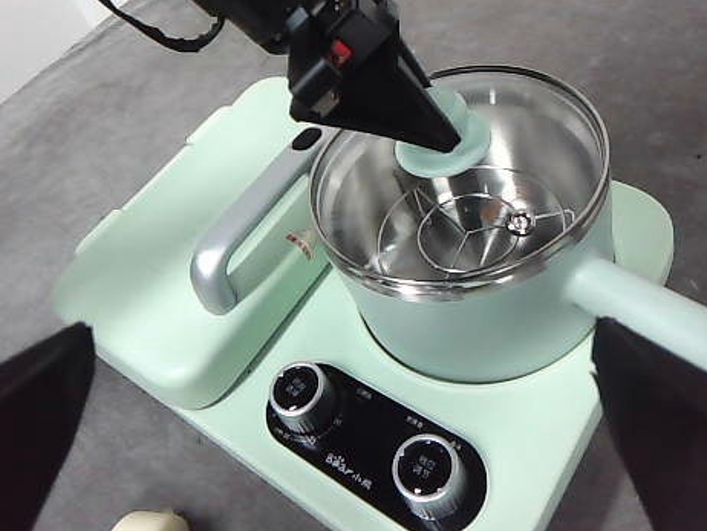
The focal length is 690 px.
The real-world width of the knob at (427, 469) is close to 31 mm.
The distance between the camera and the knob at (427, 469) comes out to 326 mm.
